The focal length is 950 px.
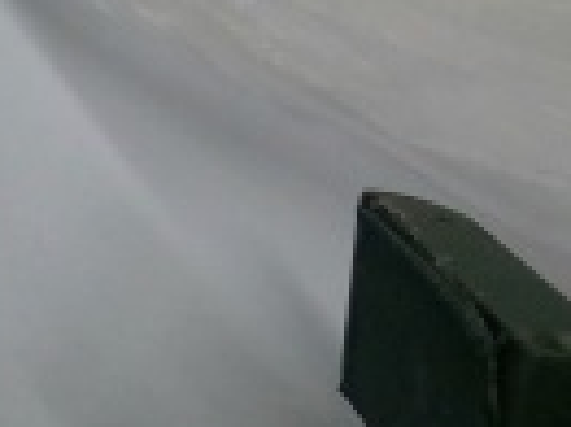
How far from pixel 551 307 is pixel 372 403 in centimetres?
2.9

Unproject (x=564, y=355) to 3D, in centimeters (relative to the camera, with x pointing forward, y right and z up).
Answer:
(7.3, 1.9, -1.0)

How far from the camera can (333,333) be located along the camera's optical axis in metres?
0.13

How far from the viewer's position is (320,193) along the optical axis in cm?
13.8

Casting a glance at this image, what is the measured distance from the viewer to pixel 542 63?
0.476 ft

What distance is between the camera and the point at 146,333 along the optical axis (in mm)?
127

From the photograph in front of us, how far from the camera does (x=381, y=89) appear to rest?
0.14m

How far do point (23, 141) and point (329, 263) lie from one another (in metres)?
0.05

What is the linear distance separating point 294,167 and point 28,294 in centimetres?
4.2

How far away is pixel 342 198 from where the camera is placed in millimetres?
138

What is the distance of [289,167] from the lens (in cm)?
14.0

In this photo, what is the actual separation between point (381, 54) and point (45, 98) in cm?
5.1

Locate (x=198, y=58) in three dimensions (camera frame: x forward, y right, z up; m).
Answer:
(0.149, -0.014, 0.024)

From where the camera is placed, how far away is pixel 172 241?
0.13m

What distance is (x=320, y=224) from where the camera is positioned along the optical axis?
0.14m

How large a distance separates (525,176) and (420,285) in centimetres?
5.8

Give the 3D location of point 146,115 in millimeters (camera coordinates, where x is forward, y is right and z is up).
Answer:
(144, -22, 15)
